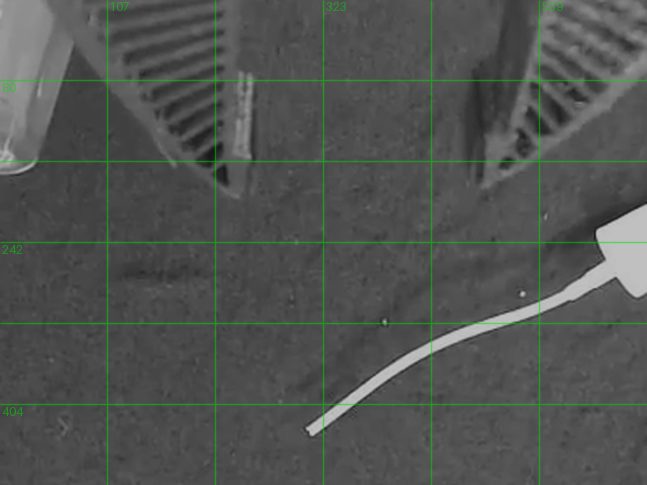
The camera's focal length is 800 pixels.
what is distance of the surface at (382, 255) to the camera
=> approximately 25.3 cm
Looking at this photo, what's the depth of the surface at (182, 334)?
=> approximately 26.0 cm
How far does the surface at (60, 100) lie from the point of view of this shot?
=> approximately 23.7 cm
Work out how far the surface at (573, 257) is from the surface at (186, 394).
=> approximately 13.5 cm
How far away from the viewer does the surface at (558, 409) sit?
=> approximately 27.3 cm
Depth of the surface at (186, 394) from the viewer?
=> approximately 26.8 cm
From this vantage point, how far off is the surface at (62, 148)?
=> approximately 24.2 cm
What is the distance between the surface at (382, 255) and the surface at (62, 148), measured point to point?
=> approximately 9.9 cm
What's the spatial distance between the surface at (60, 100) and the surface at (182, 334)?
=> approximately 7.8 cm
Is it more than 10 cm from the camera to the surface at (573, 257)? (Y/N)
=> Y
